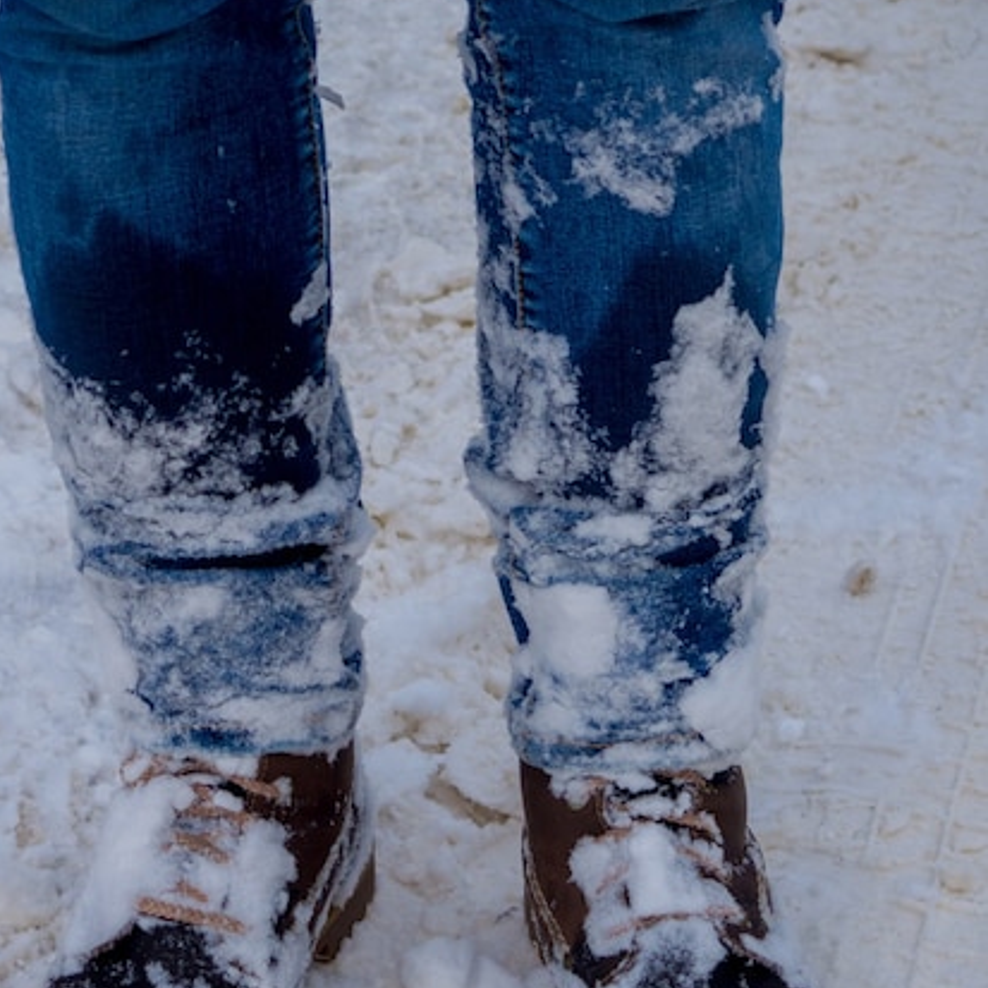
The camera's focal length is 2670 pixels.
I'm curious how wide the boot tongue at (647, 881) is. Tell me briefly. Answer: My estimate is 0.063 meters.
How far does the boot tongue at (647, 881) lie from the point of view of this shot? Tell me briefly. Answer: Close to 1.180 meters.
